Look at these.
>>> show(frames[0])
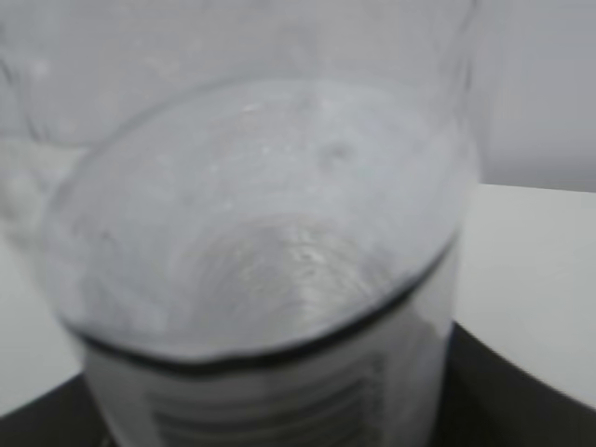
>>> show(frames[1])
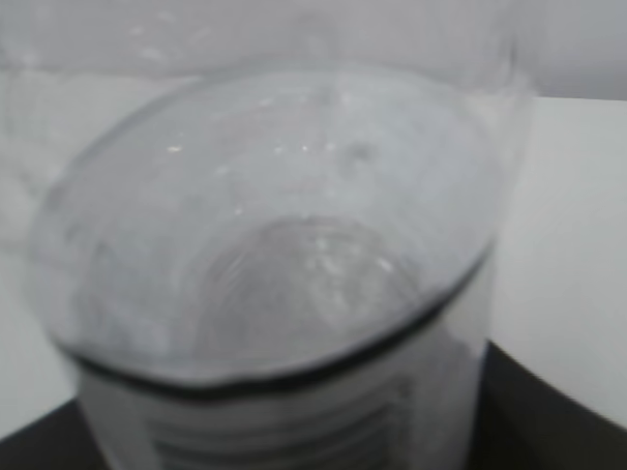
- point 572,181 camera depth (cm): 24.7
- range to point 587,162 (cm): 25.5
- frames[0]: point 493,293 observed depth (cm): 25.8
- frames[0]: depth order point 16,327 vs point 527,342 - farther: point 16,327
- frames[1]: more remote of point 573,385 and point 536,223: point 536,223
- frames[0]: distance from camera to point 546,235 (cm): 28.9
